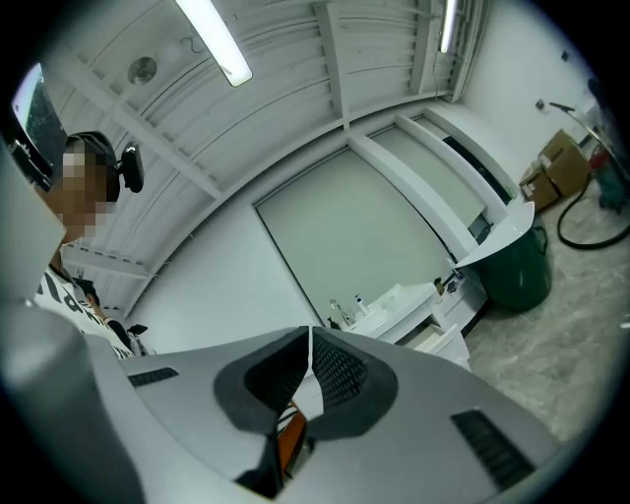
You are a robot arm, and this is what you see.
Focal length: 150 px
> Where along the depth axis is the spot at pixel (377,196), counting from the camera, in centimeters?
159.0 centimeters
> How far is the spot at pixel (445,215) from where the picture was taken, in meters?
1.198 meters
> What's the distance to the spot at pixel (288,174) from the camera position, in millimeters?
1800 millimeters
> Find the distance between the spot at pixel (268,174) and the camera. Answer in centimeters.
175.5 centimeters
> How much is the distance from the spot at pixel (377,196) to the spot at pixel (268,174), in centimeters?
138.6 centimeters
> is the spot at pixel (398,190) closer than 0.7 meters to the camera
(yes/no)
no
